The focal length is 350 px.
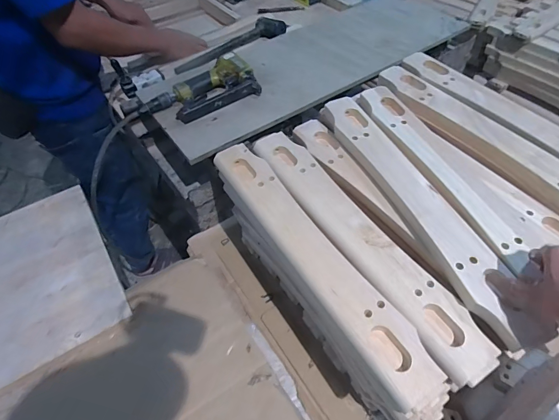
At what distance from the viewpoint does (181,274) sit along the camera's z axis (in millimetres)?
666

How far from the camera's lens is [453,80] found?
2.347 feet

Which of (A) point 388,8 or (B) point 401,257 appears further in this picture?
(A) point 388,8

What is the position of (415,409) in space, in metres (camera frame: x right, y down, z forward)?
(0.152, 0.222, 0.394)

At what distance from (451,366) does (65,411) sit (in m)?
0.539

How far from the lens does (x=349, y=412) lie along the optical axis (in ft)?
1.970

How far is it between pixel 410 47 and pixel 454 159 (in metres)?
0.464

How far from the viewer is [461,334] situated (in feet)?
1.444

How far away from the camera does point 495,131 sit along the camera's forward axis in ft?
2.034

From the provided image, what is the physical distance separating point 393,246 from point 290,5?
1.233 m

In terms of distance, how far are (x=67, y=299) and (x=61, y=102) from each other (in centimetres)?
59.5

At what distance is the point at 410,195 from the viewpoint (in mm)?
535

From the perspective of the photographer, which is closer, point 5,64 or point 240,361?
point 240,361

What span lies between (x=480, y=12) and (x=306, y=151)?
1193 millimetres

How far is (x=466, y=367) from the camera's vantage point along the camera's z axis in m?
0.412

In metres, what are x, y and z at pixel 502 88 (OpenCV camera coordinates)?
(0.847, -0.459, 1.340)

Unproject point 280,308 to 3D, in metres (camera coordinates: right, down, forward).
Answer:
(0.002, 0.199, 0.717)

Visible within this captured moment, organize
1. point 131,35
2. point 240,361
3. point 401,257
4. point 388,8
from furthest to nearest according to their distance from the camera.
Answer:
point 388,8 → point 131,35 → point 240,361 → point 401,257

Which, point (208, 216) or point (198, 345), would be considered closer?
point (198, 345)

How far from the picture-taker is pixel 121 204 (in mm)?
1224

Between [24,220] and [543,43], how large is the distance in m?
1.601

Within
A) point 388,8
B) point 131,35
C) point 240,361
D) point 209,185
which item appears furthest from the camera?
point 388,8

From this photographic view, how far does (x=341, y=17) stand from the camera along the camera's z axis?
3.365 ft
